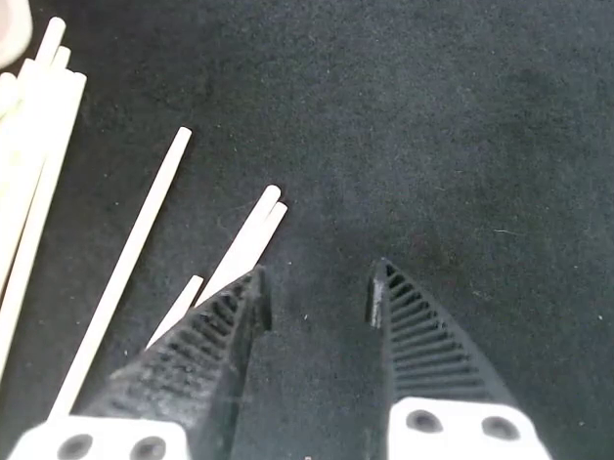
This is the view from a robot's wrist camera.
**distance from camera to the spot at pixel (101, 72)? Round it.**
approximately 7 in

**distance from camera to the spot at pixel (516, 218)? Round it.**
approximately 6 in

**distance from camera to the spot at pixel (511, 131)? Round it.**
approximately 7 in

